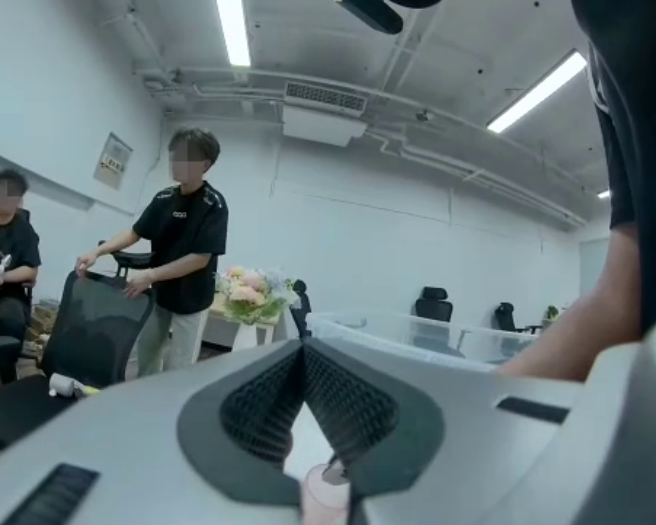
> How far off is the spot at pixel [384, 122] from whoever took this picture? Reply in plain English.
I'd estimate 2.31 m.
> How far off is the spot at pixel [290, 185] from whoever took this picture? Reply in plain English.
I'd estimate 2.67 m.
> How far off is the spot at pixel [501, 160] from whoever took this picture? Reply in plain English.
I'd estimate 3.00 m.
